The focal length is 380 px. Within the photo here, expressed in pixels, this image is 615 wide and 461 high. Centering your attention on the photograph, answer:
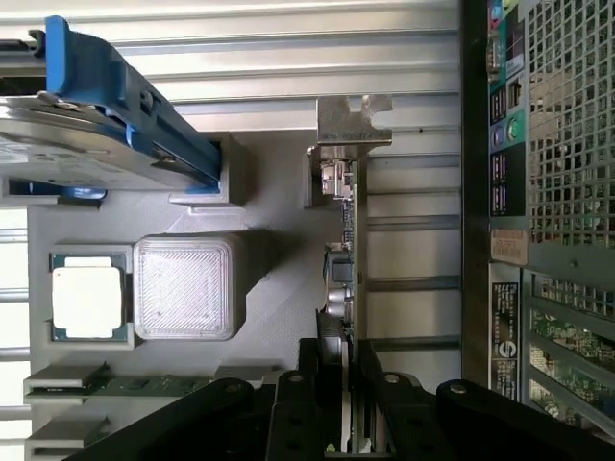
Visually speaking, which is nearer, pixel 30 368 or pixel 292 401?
pixel 292 401

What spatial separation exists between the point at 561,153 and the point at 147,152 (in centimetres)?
16.3

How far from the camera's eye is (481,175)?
0.223 meters

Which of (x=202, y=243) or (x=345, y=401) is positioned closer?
(x=202, y=243)

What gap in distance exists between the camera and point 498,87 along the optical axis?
0.689ft

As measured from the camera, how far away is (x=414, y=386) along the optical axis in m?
0.105

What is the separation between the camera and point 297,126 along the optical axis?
0.800 feet

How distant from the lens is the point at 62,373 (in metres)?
0.226

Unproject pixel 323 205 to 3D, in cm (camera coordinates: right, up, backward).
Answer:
(1.0, 1.7, -22.1)

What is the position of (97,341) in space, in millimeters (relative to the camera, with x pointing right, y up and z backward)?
(-129, -66, -231)

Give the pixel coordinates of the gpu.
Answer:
[348, 241]

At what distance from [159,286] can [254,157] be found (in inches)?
6.14

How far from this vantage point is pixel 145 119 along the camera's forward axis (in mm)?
113

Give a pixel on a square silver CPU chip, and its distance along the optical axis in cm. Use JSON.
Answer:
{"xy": [87, 303], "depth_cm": 22.5}

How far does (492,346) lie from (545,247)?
83 mm

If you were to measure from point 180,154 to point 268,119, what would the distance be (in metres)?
0.108

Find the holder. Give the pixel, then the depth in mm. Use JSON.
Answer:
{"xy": [278, 287], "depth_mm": 240}

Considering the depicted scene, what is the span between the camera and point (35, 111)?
9.5 cm

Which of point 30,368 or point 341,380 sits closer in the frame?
point 341,380

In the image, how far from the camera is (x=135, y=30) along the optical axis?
0.245 m
